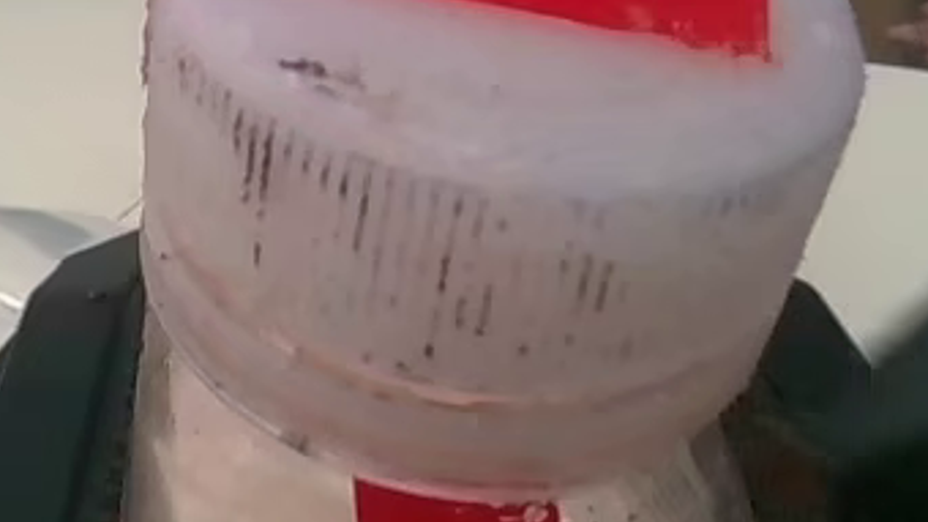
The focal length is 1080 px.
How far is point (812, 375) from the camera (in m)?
0.067
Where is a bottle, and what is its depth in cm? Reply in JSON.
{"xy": [481, 220], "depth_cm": 5.0}
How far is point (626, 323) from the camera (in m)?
0.054
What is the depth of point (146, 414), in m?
0.066
